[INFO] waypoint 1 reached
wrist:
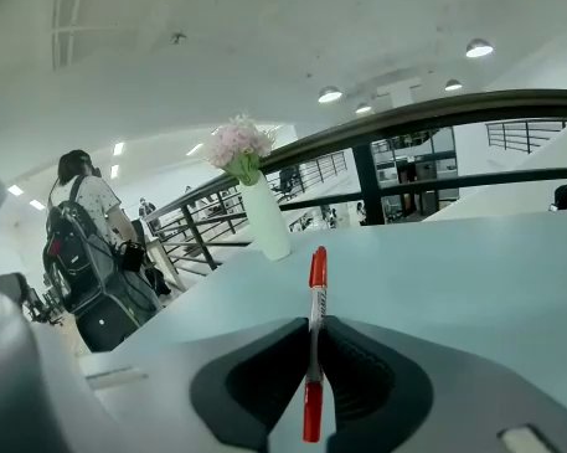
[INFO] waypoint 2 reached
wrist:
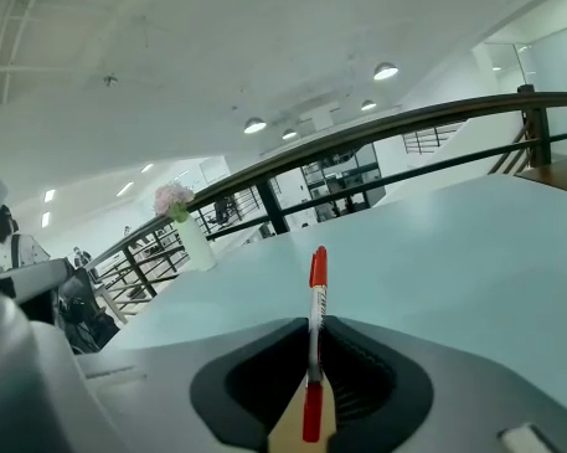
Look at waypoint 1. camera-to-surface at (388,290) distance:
0.23 meters
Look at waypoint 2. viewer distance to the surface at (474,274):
0.18 meters
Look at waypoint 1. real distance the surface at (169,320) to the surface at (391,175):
9.45 meters
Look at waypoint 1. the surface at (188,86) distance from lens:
2.89 meters
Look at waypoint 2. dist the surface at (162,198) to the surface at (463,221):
0.75 meters
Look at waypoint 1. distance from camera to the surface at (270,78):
3.89 meters
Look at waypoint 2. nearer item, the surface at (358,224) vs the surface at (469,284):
the surface at (469,284)
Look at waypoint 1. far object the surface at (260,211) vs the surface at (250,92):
the surface at (250,92)
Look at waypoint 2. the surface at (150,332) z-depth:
0.40 meters
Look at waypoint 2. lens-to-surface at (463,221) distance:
0.29 meters
